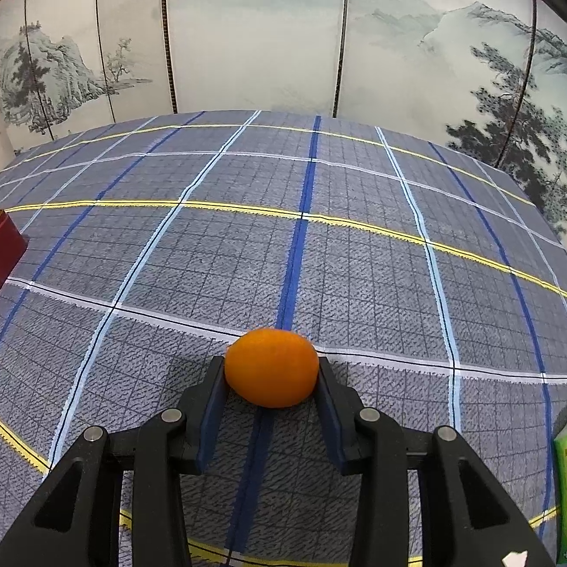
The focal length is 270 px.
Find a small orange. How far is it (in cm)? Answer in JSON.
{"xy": [271, 367], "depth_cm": 9.7}
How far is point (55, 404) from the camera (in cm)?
10.8
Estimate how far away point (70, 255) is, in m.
0.18
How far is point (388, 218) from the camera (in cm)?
20.4
